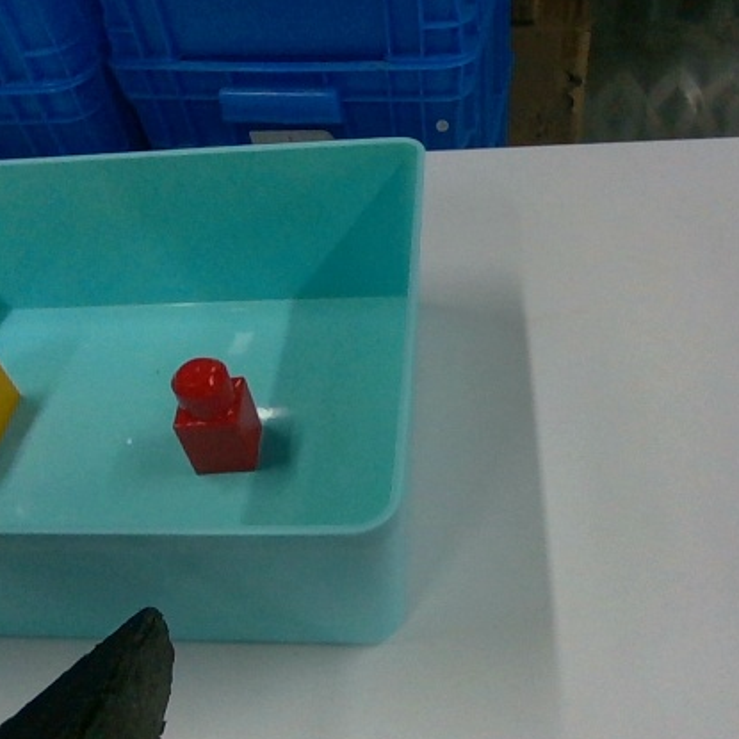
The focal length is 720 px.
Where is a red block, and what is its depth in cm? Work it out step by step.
Position in the image: (218, 424)
Opposite edges: (176, 418), (257, 412)
Size in the image = √((257 − 176)² + (418 − 412)²) = 81 px
Actual size ≈ 3.8 cm
Depth = focal length × actual size ÷ size in the image = 720 × 3.8 ÷ 81 = 33.8 cm
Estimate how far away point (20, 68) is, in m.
0.589
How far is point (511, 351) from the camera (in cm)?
39.2
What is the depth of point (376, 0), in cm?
53.8
